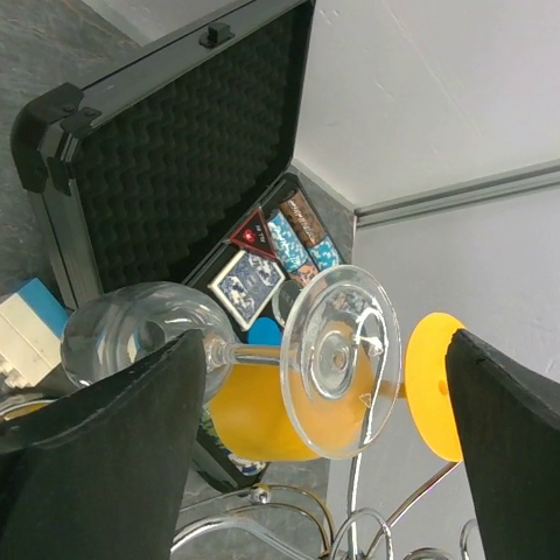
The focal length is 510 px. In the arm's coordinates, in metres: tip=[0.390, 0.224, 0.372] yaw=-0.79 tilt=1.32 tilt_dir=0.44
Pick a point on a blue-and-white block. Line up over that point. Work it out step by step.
Blue-and-white block: at (12, 333)
Going straight down, the gripper lands at: (283, 343)
Gap right in the picture: about 0.034 m, after correcting for the viewing angle (in raw pixels, the point is left of the landing spot)
Gap up in the picture: about 0.038 m
Picture right, in the arm's axes = (cos(yaw), sin(yaw)) = (cos(-0.79), sin(-0.79)) = (0.704, -0.710)
Picture up, in the arm's axes = (-sin(yaw), cos(yaw)) = (0.710, 0.704)
Move = gap right * picture right + gap up * picture up = 0.034 * (0.704, -0.710) + 0.038 * (0.710, 0.704) = (0.051, 0.003) m
New position = tip + move = (0.390, 0.224) + (0.051, 0.003) = (0.441, 0.227) m
Distance to move = sqrt(0.051^2 + 0.003^2) = 0.051 m
Lined up already (within 0.02 m)? 0.051 >= 0.02, so no
